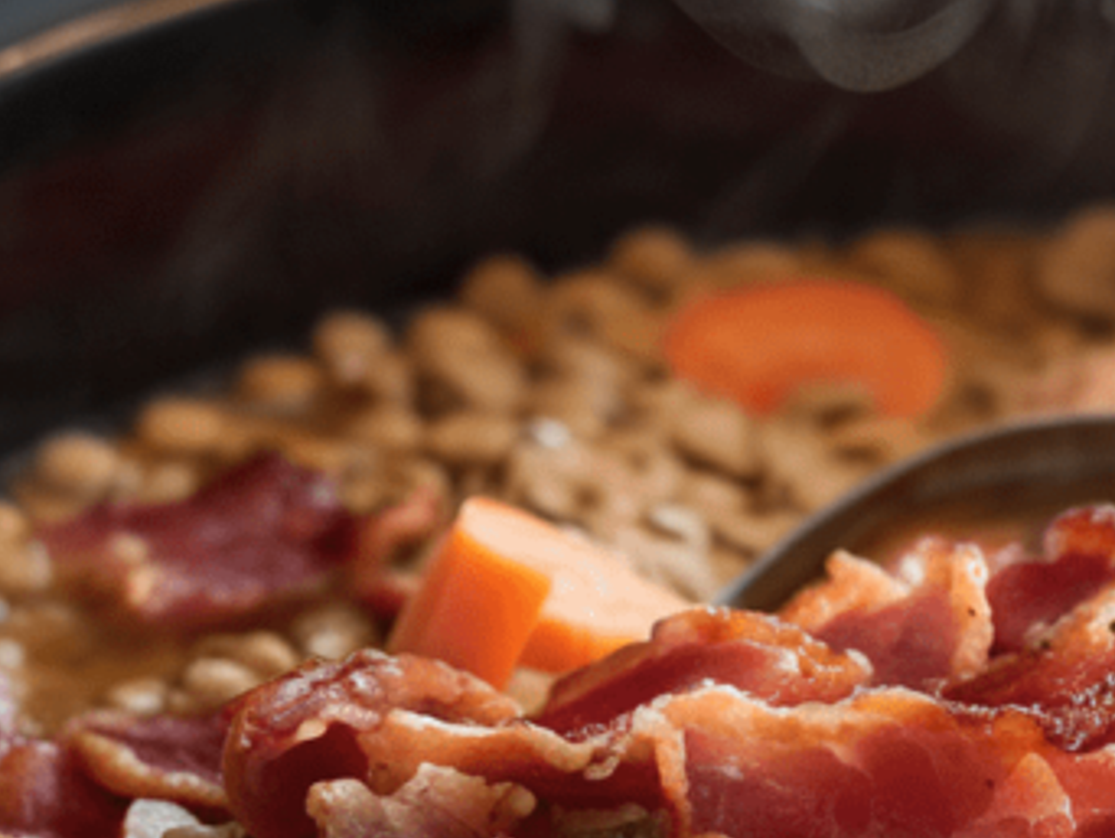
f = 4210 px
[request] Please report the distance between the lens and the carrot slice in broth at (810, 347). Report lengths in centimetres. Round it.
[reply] Its depth is about 46 centimetres.
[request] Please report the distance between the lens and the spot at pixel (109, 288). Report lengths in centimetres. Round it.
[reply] Its depth is about 43 centimetres.
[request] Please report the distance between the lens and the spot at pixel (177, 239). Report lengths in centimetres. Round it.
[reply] Its depth is about 44 centimetres.
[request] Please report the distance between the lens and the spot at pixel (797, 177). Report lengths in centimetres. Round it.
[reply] Its depth is about 48 centimetres.
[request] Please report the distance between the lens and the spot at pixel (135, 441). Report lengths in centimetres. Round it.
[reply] Its depth is about 44 centimetres.
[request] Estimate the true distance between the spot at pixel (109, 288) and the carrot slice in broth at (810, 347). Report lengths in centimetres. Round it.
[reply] I'd say 7 centimetres.
